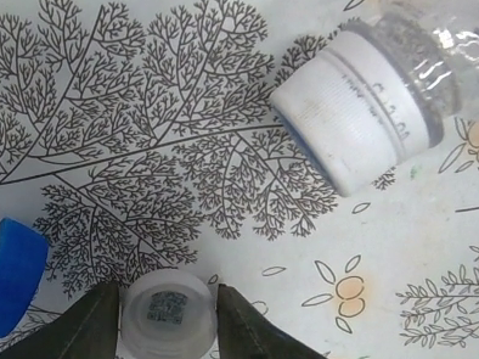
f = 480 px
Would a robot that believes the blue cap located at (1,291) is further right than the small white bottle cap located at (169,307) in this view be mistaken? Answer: yes
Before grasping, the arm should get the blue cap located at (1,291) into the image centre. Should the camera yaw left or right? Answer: left
